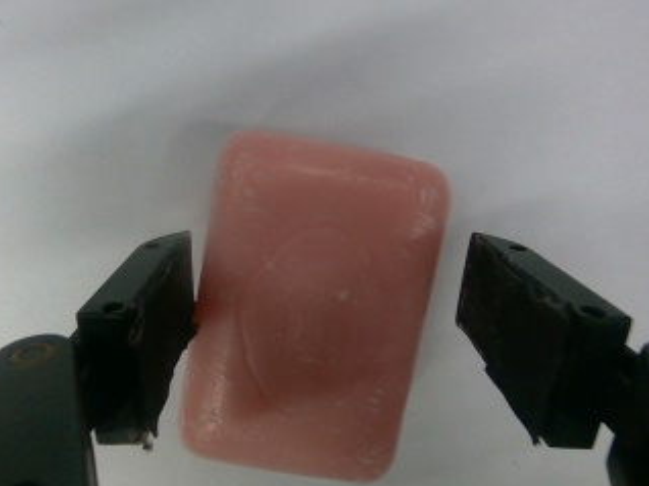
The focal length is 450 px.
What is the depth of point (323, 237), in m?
0.096
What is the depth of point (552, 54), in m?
0.120
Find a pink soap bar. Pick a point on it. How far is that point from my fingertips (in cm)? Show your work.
Where the fingertips would meet: pixel (318, 270), depth ≈ 11.2 cm
Pink soap bar: pixel (329, 211), depth ≈ 9.5 cm
Forward = object depth − fingertip depth = 9.5 − 11.2 = -1.7 cm
Right of the fingertips ≈ 0.1 cm
Down from the fingertips ≈ -1.4 cm
Total distance = √(forward² + right² + down²) = √((-1.7)² + 0.1² + (-1.4)²) = 2.2 cm
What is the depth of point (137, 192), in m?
0.122
